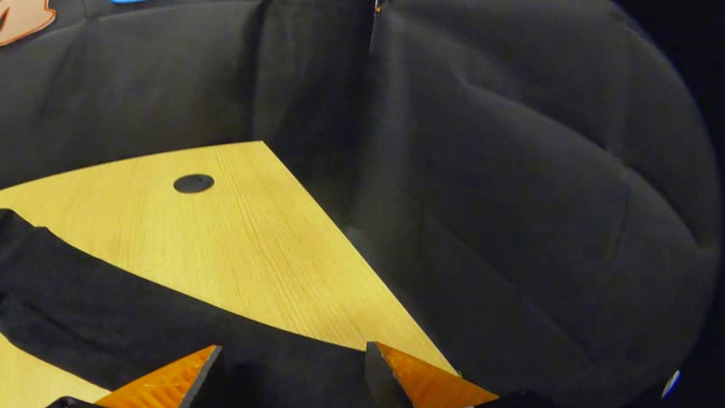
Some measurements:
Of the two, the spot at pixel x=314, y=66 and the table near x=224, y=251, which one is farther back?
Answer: The spot at pixel x=314, y=66
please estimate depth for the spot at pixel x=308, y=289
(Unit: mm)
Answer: About 211 millimetres
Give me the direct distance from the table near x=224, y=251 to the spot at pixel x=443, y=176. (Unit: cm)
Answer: About 53.1 centimetres
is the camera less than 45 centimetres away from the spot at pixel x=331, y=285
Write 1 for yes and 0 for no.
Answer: 1
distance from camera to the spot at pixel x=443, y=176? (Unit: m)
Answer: About 0.650 metres
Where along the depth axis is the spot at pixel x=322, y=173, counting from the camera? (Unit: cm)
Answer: About 73.4 centimetres
